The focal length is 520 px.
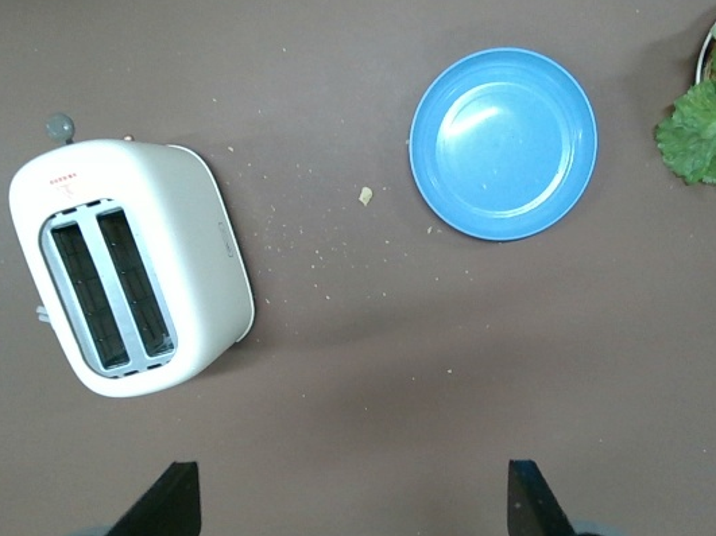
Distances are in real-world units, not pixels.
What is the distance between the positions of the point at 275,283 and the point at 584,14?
17.58 inches

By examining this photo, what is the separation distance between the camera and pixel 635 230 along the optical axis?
0.57 meters

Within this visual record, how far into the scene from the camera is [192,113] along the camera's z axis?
1.919 feet

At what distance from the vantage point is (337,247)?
0.60 metres

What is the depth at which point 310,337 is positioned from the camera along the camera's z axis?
0.61m

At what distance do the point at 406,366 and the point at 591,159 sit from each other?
308 millimetres

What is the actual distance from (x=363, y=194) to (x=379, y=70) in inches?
5.27

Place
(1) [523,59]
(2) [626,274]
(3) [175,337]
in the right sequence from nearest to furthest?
(3) [175,337] < (1) [523,59] < (2) [626,274]

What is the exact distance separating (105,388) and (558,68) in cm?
52.7

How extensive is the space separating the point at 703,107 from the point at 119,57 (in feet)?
2.04

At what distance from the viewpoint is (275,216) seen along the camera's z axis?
59.6 centimetres

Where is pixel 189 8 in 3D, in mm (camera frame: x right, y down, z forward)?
(-179, -277, 569)

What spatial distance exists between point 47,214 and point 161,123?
7.52 inches

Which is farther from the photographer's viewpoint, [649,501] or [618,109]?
[649,501]

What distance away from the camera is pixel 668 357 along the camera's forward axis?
0.59 metres

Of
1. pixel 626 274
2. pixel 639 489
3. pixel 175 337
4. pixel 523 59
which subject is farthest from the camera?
pixel 639 489

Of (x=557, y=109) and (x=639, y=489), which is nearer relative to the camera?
(x=557, y=109)

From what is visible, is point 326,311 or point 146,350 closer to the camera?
point 146,350

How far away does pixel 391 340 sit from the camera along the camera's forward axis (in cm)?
60.8

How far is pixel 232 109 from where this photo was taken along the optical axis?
0.58 metres

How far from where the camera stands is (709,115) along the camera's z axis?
511 millimetres

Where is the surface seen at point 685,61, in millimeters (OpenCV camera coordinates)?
(353, -224, 541)

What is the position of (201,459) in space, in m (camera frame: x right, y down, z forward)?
(-0.191, 0.236, 0.648)
